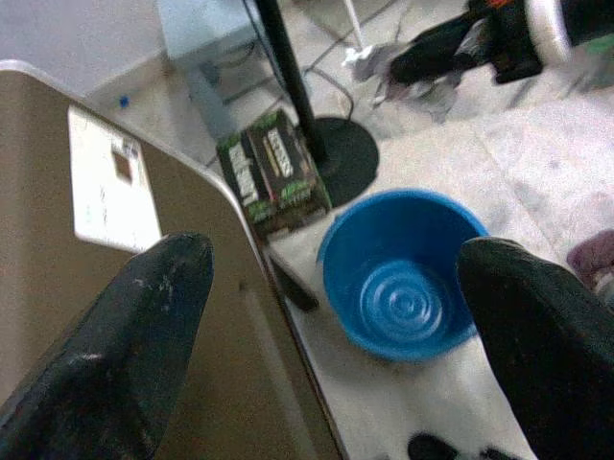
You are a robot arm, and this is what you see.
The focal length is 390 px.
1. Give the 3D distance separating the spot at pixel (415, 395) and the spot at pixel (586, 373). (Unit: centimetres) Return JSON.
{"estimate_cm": 75.5}
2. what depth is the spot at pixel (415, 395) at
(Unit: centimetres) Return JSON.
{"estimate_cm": 73.6}
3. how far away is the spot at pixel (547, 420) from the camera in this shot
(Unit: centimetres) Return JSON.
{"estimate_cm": 6.7}
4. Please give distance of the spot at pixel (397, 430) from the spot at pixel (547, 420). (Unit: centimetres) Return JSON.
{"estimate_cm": 74.2}
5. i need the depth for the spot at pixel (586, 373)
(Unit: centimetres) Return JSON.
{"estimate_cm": 5.8}
